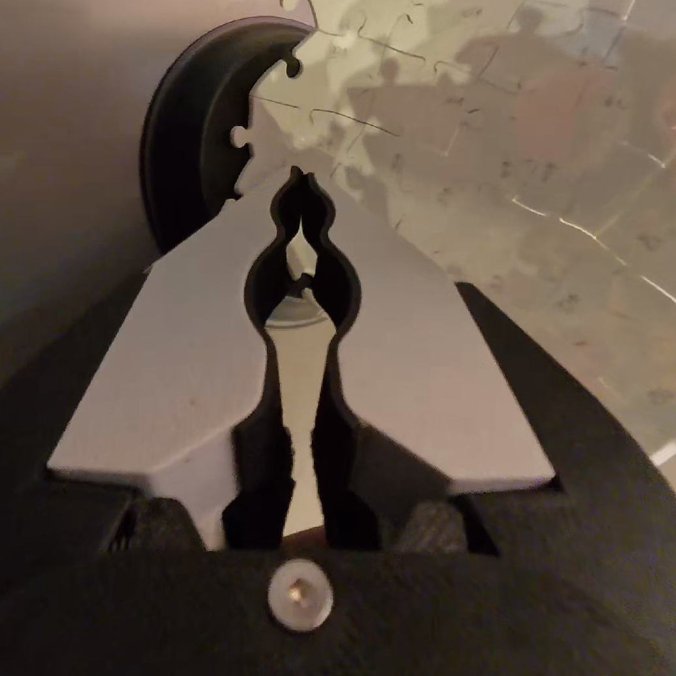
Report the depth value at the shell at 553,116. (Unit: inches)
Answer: Approximately 5.4 in.
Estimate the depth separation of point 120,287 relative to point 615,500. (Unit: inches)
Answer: About 0.8 in.
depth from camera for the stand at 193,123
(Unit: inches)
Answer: Looks like 4.9 in.
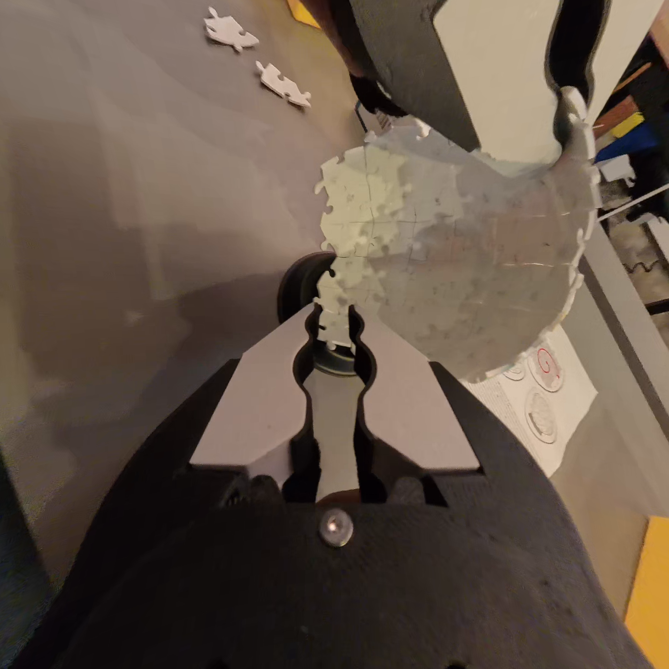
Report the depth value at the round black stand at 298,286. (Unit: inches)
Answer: Approximately 7.0 in.
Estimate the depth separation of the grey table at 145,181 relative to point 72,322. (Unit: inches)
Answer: About 1.3 in.
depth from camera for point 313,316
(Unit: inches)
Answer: Looks like 4.9 in.
